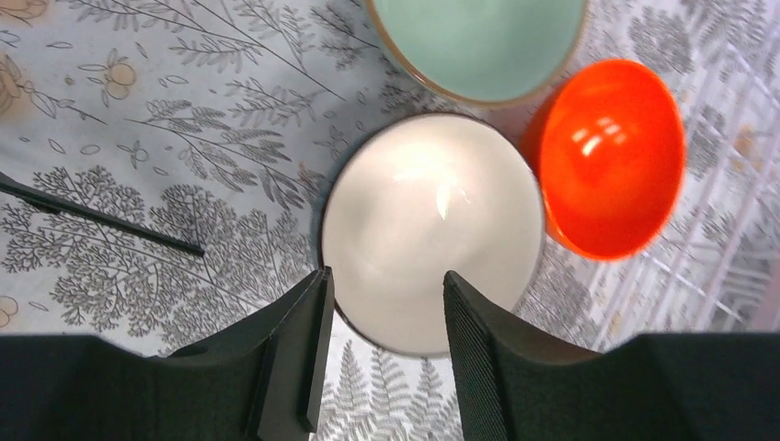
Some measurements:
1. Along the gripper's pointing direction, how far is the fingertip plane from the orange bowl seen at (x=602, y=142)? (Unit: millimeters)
116 mm from the fingertips.
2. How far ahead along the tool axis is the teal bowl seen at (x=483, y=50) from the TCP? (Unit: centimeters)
I'd say 14.3 cm.
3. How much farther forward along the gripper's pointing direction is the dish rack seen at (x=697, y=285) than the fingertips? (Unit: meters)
0.102 m from the fingertips.
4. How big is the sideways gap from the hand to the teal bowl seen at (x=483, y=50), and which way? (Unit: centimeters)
Should be 5.5 cm right.
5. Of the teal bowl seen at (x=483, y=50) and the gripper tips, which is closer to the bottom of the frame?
The gripper tips are nearer the bottom of the frame than the teal bowl seen at (x=483, y=50).
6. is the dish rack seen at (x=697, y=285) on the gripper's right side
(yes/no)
yes
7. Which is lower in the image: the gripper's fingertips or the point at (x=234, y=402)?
The point at (x=234, y=402) is lower in the image.
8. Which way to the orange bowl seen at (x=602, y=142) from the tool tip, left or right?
Right, judging by the image.
